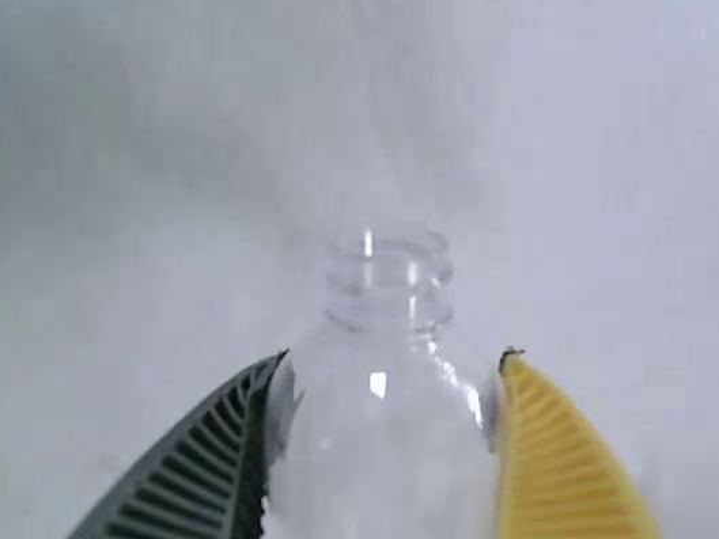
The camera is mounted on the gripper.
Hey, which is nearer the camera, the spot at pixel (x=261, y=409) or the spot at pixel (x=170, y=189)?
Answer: Looks like the spot at pixel (x=261, y=409).
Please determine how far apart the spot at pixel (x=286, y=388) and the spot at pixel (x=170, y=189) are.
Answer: Best guess: 69 millimeters.
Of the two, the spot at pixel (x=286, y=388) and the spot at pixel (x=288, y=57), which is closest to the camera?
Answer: The closer one is the spot at pixel (x=286, y=388).
